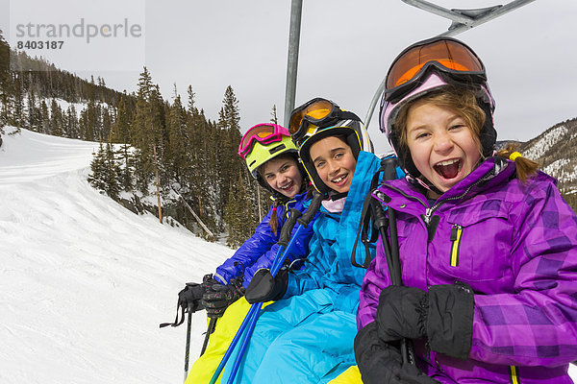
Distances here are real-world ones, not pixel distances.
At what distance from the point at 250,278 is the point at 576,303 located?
7.53 ft

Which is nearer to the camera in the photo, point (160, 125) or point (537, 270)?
point (537, 270)

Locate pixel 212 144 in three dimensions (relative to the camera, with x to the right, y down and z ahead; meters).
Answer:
(-9.67, -6.02, 39.69)

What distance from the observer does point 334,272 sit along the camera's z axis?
6.85ft

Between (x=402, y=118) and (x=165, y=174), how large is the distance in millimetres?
32028

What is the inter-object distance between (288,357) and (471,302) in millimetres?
976

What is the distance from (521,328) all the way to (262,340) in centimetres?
152

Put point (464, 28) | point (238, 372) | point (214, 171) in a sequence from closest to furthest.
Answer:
point (238, 372) → point (464, 28) → point (214, 171)

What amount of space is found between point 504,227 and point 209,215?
3508 centimetres

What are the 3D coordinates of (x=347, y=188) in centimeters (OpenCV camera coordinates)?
(41, -2, 218)

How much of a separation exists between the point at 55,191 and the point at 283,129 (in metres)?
11.7

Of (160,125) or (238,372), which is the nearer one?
(238,372)

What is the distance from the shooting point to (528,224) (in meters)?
1.08

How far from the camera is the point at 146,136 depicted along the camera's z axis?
26281 millimetres

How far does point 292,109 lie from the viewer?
2.68 meters

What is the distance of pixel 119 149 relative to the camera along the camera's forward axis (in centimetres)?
2598

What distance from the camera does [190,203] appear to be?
33.8 metres

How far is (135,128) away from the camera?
31891 mm

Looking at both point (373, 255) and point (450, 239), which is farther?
point (373, 255)

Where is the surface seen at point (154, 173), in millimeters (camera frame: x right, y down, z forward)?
(-11195, -1565, 26172)

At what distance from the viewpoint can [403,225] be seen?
4.77 feet

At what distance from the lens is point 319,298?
6.56 feet

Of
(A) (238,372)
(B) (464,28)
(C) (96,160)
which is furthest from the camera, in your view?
(C) (96,160)
